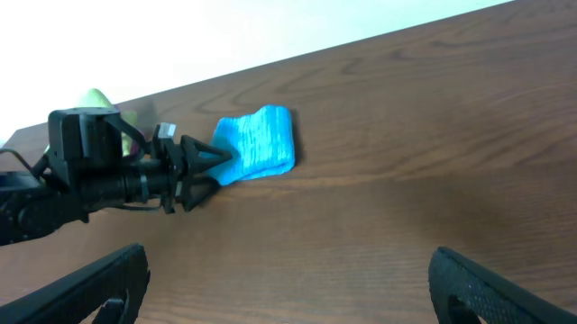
> how far forward along the approach axis is the cloth at (x=253, y=135) relative to the finger tips
[1] 10 cm
[2] 39 cm
[3] 19 cm
2
> Tell me whether the cloth at (x=253, y=135) is left or right of the end effector.
[1] right
[2] left
2
